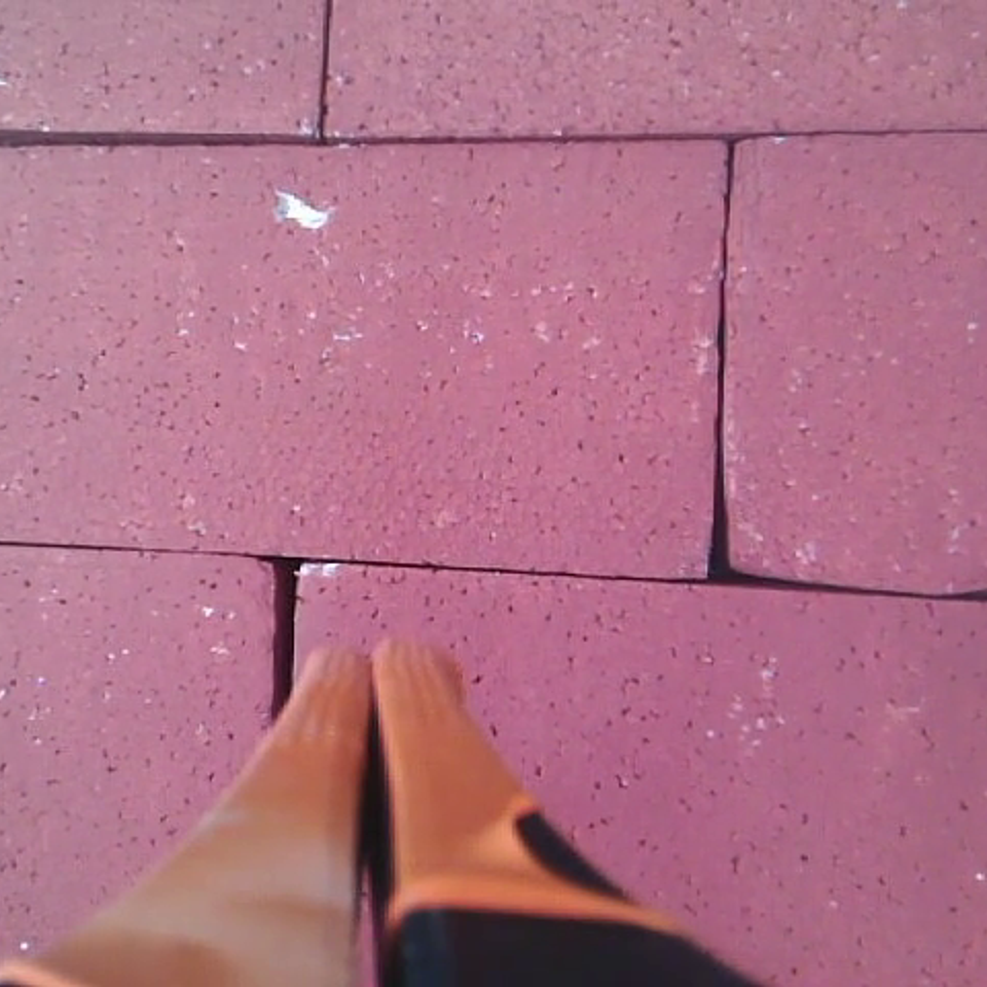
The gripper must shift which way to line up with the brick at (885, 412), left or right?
right
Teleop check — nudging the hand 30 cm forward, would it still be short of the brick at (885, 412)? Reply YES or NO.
NO
